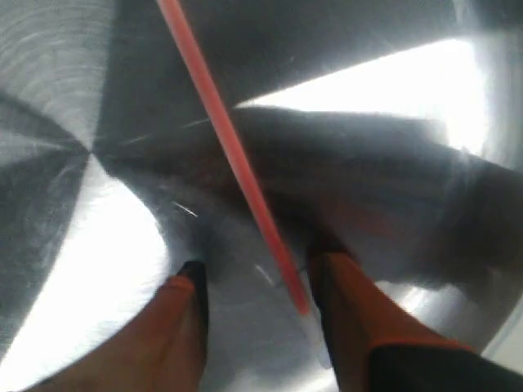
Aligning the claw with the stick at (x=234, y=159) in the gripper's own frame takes 0.3 inches to the left and 1.6 inches up.
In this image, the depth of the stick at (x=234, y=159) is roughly 4.3 inches.
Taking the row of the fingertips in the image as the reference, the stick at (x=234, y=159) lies above it.
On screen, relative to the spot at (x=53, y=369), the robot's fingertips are higher.
